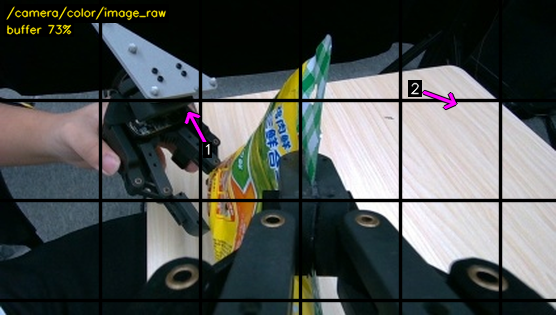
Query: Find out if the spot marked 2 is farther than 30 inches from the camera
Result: no
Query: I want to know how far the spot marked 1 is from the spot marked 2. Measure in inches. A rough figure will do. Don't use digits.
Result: eighteen inches
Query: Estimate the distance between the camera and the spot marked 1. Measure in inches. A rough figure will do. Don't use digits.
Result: eleven inches
